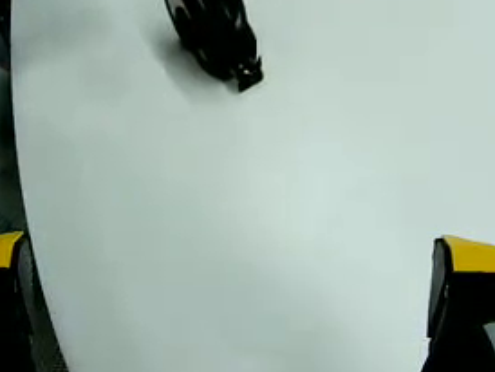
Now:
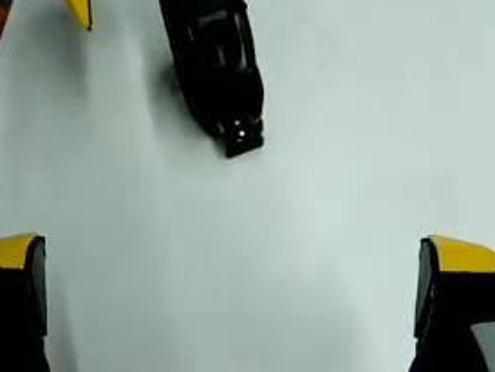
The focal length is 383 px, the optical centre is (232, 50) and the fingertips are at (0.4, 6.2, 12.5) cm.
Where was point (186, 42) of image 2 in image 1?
[197, 8]
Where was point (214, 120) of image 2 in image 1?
[224, 66]
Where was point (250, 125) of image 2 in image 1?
[251, 64]
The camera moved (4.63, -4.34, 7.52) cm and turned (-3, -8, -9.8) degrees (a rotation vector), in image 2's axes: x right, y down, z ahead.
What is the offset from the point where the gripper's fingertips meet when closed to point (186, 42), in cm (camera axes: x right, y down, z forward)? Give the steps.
Match in image 1: (197, 8)
Lens distortion: small
With the camera's turn undone = (197, 8) rotated by (3, 8, 9.8) degrees = (260, -13)
Shift in x = 260 - 186 = 74 px
Pixels from centre = 260 - 232 = 28 px
Depth = (focal length * move right - pixels from centre * move ahead) / shift = (383 * 4.63 - 28 * 7.52) / 74 = (1773.29 - 210.56) / 74 = 1562.73 / 74 = 21.1 cm
Right of the camera = (x - centre x) * depth / focal length = (186 - 232) * 21.1 / 383 = -2.5 cm
Down from the camera = (y - centre y) * depth / focal length = (42 - 50) * 21.1 / 383 = -0.4 cm
Offset = (right, down, depth) - fingertips = (-2.5, -0.4, 21.1) - (0.4, 6.2, 12.5) = (-2.9, -6.6, 8.6) cm
Between the fingers? no
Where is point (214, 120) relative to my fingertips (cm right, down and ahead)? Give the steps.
Match in image 1: (224, 66)
Lens distortion: small
With the camera's turn undone = (224, 66) rotated by (3, 8, 9.8) degrees = (277, 49)
Shift in y = 49 - 120 = -71 px
Pixels from centre = 49 - 50 = -1 px
Depth = (focal length * move down - pixels from centre * move ahead) / shift = (383 * (-4.34) - (-1) * 7.52) / (-71) = (-1662.22 - (-7.52)) / (-71) = -1654.7 / (-71) = 23.3 cm
Right of the camera = (x - centre x) * depth / focal length = (214 - 232) * 23.3 / 383 = -1.1 cm
Down from the camera = (y - centre y) * depth / focal length = (120 - 50) * 23.3 / 383 = 4.3 cm
Offset = (right, down, depth) - fingertips = (-1.1, 4.3, 23.3) - (0.4, 6.2, 12.5) = (-1.5, -1.9, 10.8) cm
Between the fingers? no
